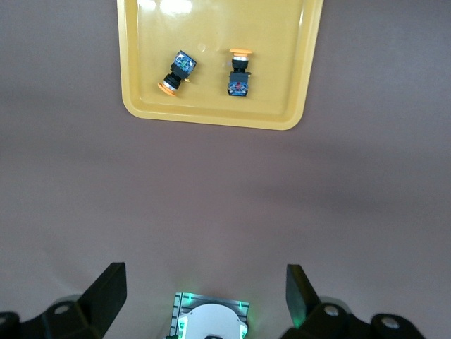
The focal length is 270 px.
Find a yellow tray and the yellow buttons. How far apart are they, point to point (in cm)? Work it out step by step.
Yellow tray: pixel (218, 28), depth ≈ 48.0 cm
Yellow buttons: pixel (177, 73), depth ≈ 48.0 cm
Difference in the image plane ≈ 10.7 cm
Depth difference = 48.0 - 48.0 = 0.0 cm
Total distance = √(difference in the image plane² + depth difference²) = √(10.7² + 0.0²) = 10.7 cm
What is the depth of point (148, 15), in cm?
47.3
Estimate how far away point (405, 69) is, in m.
0.50
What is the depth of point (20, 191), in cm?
60.7
